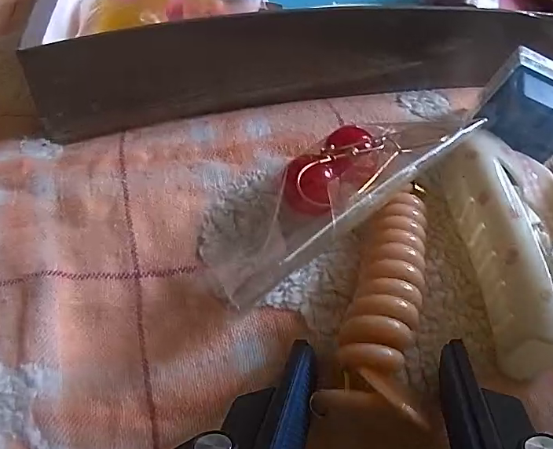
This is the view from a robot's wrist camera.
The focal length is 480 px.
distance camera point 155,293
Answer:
It's 13.3cm away.
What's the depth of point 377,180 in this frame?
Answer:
I'd say 13.2cm.
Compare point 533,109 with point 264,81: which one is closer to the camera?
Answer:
Point 533,109.
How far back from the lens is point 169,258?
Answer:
The depth is 13.8cm.
